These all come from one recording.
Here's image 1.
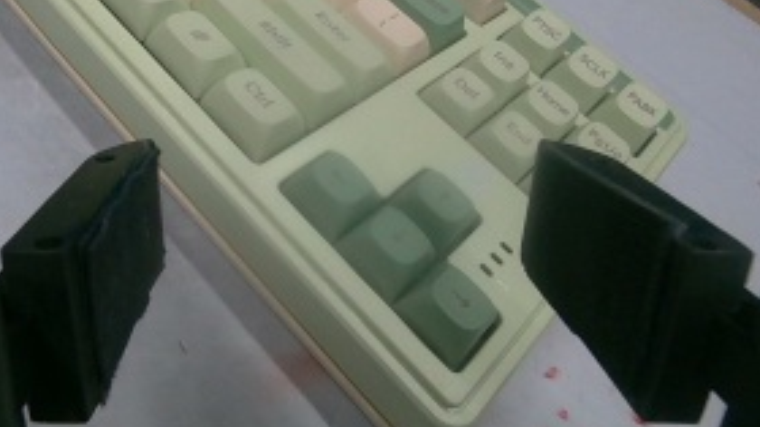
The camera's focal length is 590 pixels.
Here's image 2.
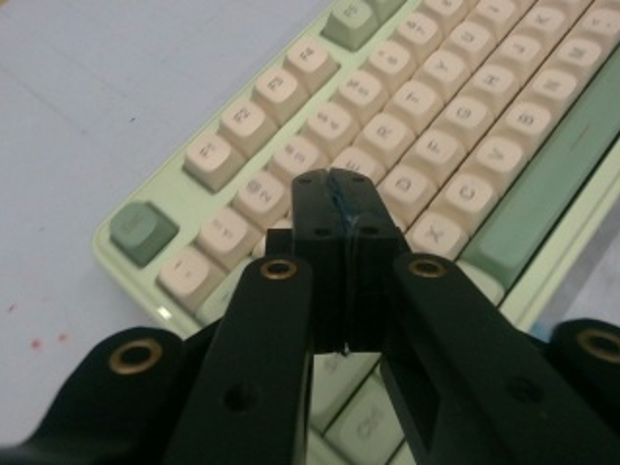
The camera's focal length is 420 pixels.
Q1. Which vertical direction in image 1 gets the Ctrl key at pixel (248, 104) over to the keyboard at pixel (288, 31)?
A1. up

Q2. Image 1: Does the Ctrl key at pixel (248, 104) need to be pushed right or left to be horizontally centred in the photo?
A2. right

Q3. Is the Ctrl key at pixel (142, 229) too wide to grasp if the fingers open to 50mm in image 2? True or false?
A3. false

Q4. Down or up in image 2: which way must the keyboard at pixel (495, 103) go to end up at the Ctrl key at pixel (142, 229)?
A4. down

